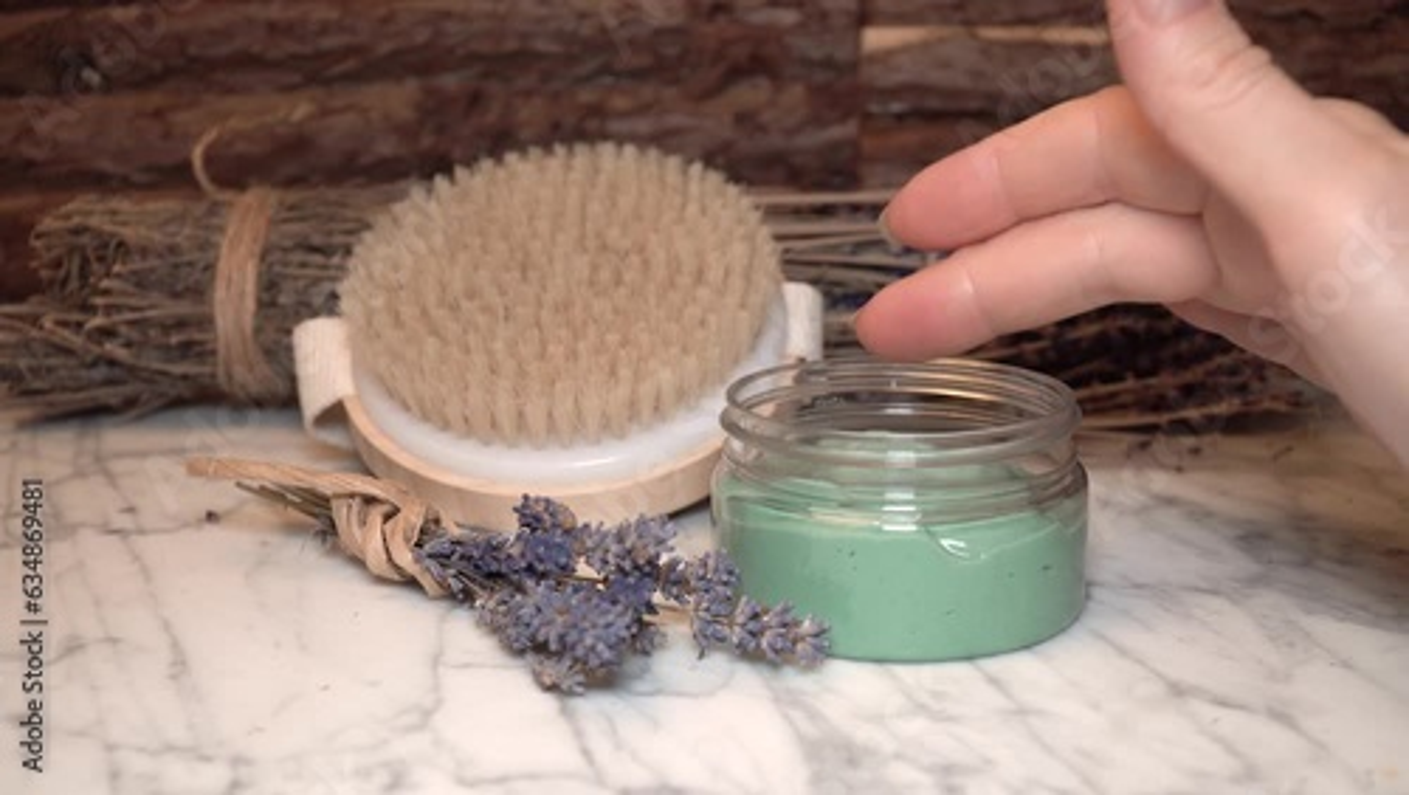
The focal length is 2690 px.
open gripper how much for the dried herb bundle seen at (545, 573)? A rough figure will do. Roughly 3 cm
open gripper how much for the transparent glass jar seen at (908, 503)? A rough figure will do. Roughly 7 cm
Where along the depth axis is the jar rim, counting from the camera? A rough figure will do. Roughly 58 cm
